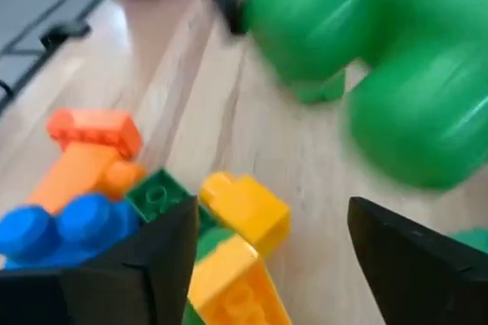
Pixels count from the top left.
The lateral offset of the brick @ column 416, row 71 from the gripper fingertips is 0.019 m to the right.
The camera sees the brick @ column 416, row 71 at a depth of 0.053 m.
